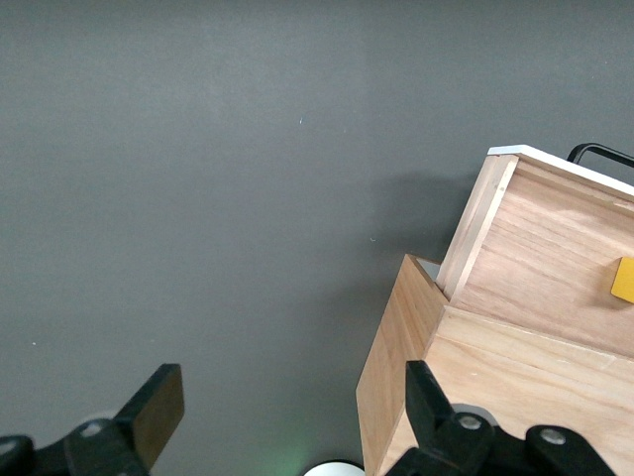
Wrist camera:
> In which direction and by how much should the end effector translate sideways to align with the black bar handle?
31.4 centimetres to the right.
> How much farther forward along the approach axis is the black bar handle than the fingertips?
27.0 centimetres.
